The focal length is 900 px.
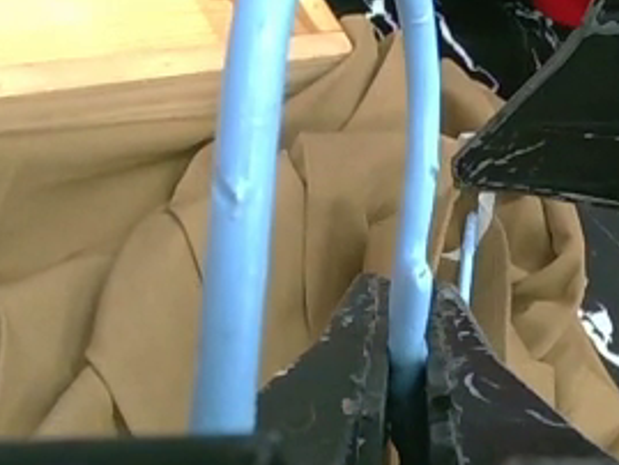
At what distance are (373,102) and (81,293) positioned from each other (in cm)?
20.2

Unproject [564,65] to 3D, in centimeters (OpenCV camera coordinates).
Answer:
(8.3, -5.4, 28.1)

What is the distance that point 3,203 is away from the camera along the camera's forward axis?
1.284 feet

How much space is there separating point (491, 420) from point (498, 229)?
0.350 metres

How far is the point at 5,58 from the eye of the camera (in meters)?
0.451

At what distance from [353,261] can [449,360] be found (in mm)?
293

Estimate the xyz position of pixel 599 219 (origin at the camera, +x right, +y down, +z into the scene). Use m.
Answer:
(0.176, -0.007, 0.529)

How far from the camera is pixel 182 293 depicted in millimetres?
359

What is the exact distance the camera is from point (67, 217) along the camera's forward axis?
405mm

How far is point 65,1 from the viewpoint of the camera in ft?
1.601

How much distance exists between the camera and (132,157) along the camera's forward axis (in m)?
0.428

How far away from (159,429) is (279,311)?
0.246ft

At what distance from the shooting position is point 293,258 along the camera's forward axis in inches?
14.97

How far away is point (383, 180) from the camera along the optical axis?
41.5cm

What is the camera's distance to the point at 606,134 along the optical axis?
0.284m

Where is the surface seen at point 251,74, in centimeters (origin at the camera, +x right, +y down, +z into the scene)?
(-0.4, -1.2, 6.7)
